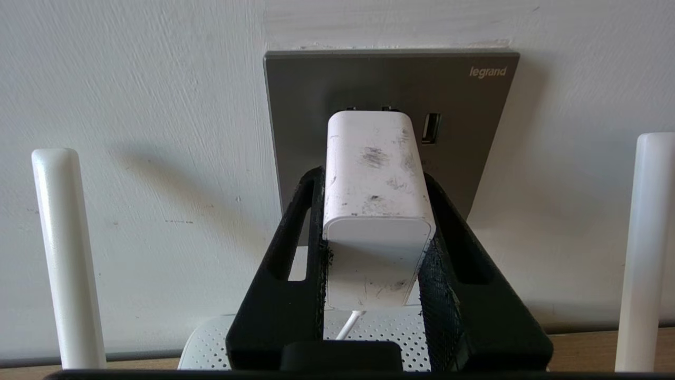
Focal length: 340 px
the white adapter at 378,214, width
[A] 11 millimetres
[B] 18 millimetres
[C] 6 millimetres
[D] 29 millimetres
[D]
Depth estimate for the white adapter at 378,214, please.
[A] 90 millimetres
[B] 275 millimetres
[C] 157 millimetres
[A]
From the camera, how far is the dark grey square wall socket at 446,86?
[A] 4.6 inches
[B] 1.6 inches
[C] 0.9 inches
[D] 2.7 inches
[A]
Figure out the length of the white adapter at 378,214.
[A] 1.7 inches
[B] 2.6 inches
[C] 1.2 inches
[B]
